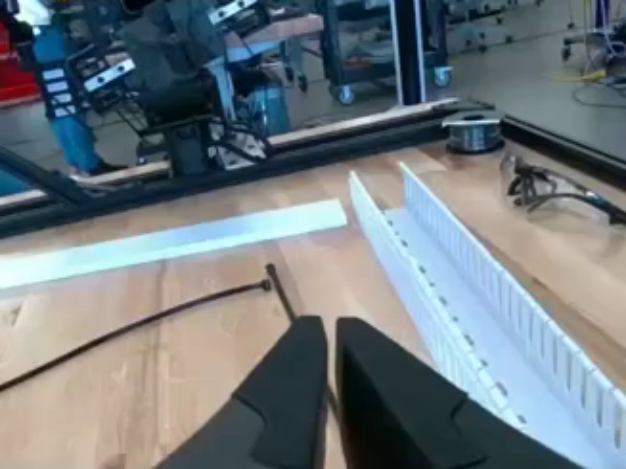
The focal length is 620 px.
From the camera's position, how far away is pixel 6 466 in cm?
33.8

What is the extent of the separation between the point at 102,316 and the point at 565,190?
399mm

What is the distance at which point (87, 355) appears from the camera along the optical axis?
0.433 metres

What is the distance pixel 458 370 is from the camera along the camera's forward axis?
1.062 feet

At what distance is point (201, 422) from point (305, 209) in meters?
0.302

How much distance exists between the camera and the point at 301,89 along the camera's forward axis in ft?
11.681

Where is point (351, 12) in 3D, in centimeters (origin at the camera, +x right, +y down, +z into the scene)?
(20.2, -120.6, 341.3)

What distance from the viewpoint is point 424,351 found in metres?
0.380

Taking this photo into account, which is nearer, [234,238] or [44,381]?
[44,381]

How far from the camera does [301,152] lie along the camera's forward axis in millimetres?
753

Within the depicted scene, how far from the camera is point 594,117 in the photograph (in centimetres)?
307.8

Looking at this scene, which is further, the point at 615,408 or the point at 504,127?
the point at 504,127

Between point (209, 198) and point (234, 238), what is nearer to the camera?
point (234, 238)

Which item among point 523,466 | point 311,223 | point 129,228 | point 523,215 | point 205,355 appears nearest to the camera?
point 523,466

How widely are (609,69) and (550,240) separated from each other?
357.7 centimetres

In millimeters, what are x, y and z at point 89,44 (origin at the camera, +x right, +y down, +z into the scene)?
(-203, -172, 554)

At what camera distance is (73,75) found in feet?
1.818

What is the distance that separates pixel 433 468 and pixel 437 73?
411.3cm

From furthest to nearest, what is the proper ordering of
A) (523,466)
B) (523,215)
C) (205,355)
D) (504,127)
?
(504,127)
(523,215)
(205,355)
(523,466)

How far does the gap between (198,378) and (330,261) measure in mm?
161

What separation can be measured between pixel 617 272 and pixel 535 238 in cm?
7.5

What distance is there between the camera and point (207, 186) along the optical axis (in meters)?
0.725

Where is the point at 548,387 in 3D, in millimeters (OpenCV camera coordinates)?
(121, 79, 326)
